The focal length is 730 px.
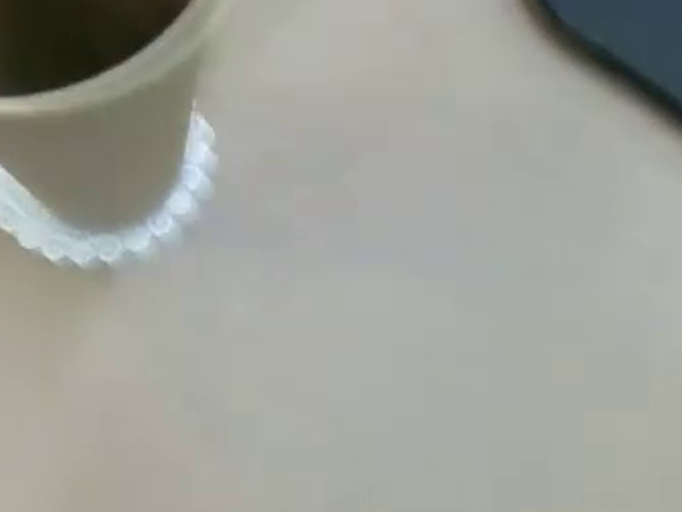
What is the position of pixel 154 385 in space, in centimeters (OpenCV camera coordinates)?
(-7.3, 5.0, 27.8)

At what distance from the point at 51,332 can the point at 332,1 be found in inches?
7.51

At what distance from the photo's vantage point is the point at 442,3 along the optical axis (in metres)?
0.340

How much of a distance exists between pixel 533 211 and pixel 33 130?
240mm

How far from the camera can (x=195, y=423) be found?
279 mm

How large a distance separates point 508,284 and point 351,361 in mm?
80

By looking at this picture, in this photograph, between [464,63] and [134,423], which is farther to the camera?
[464,63]

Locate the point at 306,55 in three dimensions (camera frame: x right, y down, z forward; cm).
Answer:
(-1.5, -8.9, 31.8)

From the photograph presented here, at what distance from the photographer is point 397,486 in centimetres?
29.1

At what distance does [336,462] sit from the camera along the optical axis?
28.8cm

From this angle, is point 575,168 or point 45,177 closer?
point 45,177

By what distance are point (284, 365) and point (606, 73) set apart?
0.722 ft

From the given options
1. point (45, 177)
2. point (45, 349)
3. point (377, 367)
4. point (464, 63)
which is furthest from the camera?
point (464, 63)

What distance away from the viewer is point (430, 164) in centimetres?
32.1

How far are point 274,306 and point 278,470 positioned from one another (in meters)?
0.066

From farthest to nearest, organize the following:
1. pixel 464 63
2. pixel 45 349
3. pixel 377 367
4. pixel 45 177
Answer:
pixel 464 63
pixel 377 367
pixel 45 349
pixel 45 177

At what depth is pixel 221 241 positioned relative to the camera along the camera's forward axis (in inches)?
11.59

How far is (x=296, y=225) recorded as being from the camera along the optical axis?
303 mm

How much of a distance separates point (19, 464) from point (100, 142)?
16.0 centimetres

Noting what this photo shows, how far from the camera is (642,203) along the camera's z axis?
345 mm

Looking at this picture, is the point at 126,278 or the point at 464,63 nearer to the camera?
the point at 126,278

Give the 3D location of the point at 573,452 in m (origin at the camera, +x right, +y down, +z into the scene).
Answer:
(0.106, 0.087, 0.312)

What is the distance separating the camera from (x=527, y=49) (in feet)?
1.135
